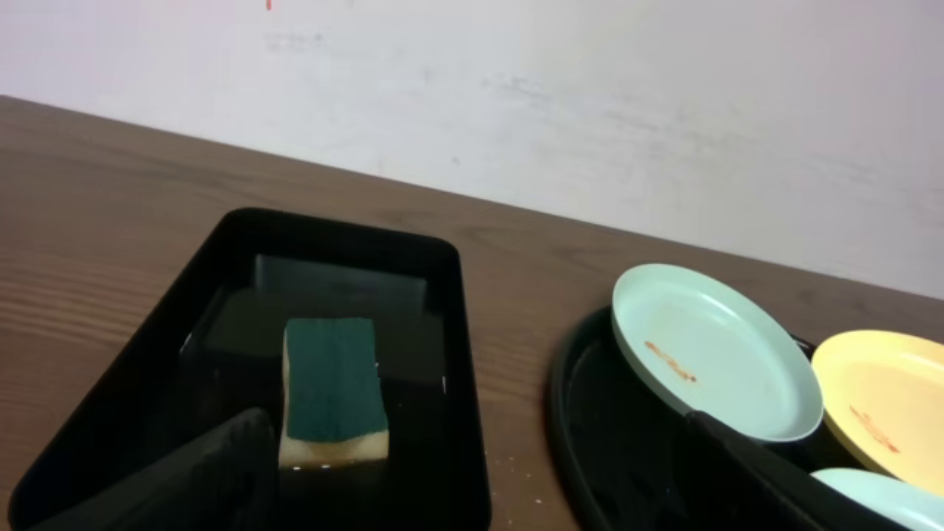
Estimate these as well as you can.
| wrist image vertical delta from the gripper's centerline to the sponge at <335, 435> | Down 11.5 centimetres |
| fingertips to the pale plate at <713, 354> along approach axis | 27.4 centimetres |
| fingers to the sponge forward along the gripper's pointing direction | 11.2 centimetres |
| the rectangular black tray at <283, 266> distance from fingertips | 34.4 centimetres |
| required lateral move for the pale plate at <713, 354> | Right |
